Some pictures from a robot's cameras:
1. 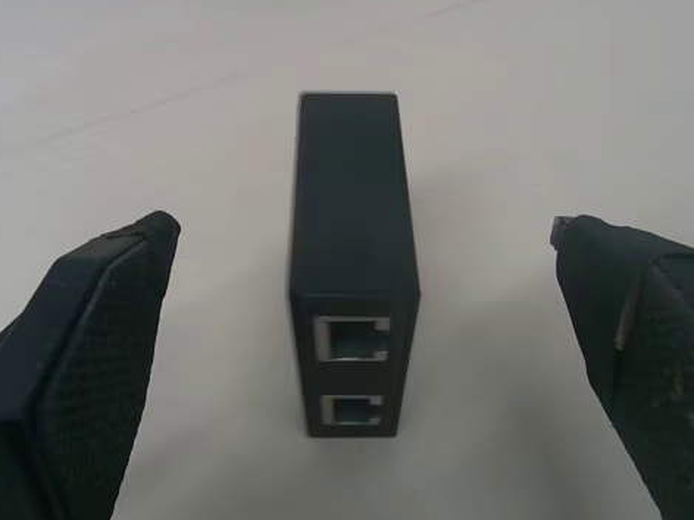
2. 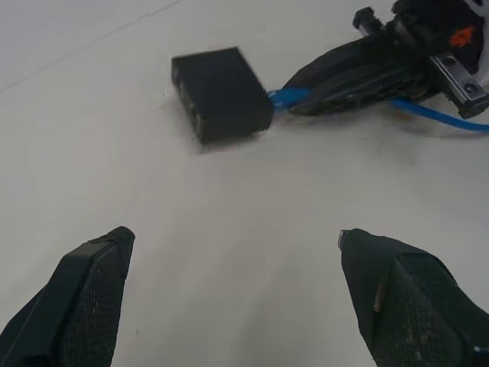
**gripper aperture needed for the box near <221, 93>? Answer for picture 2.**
48 mm

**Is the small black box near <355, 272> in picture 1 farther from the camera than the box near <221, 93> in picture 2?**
No

